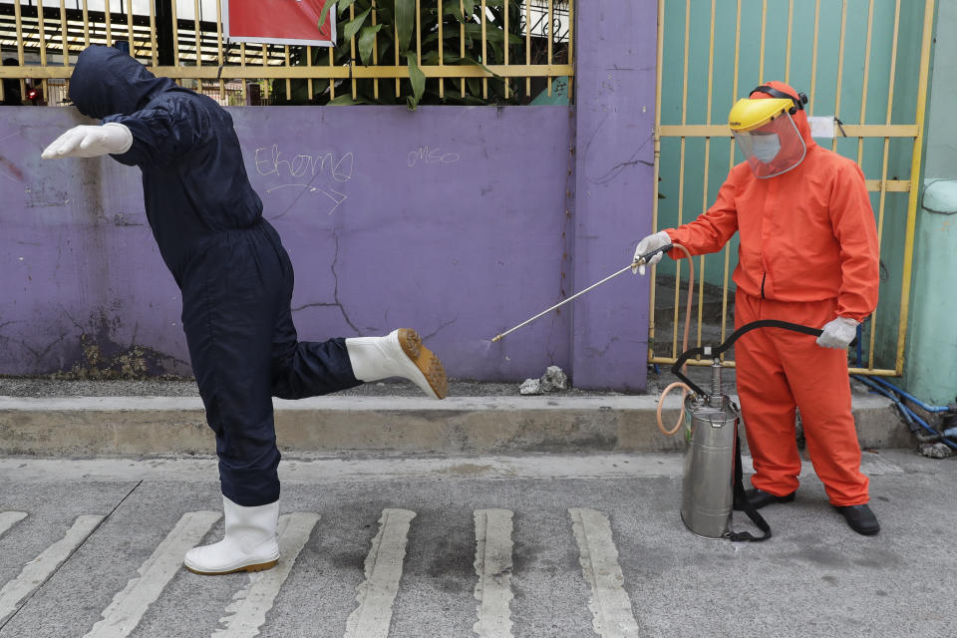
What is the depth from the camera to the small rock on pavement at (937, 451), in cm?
425.8
